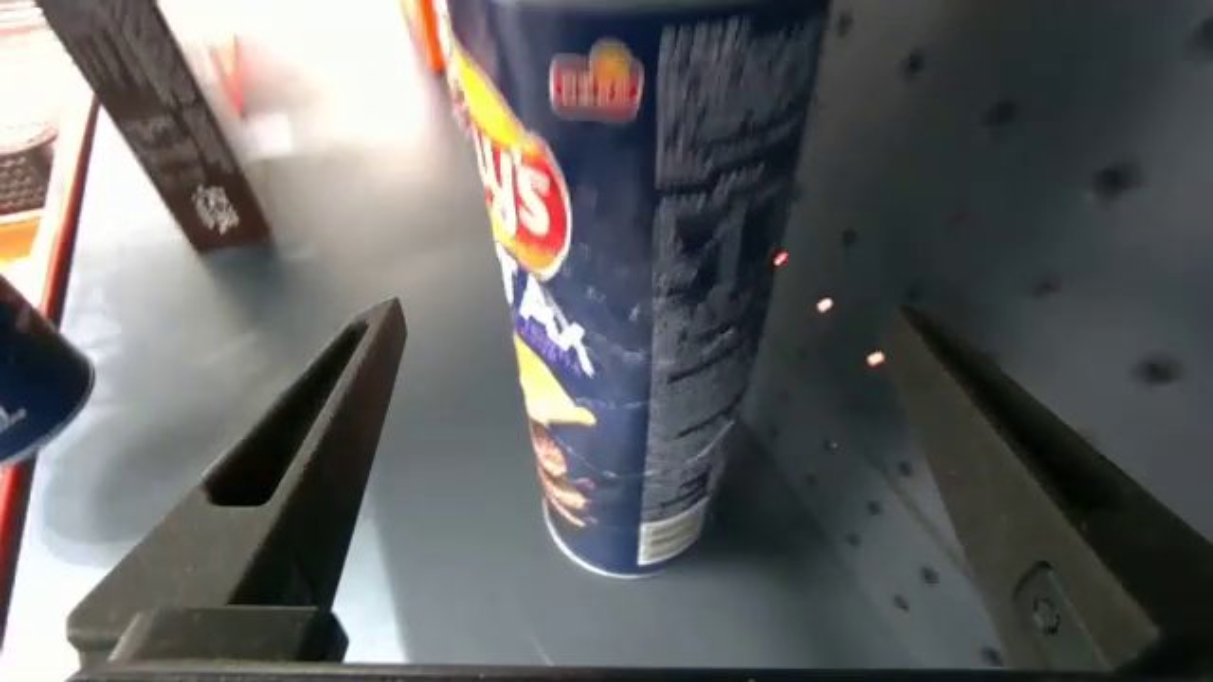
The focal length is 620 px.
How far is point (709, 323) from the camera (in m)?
0.130
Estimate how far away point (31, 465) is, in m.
0.267
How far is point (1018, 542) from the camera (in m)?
0.080
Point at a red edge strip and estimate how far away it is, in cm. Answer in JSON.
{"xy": [19, 474], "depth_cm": 26.3}
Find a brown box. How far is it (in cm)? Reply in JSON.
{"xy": [116, 35], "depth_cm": 26.5}
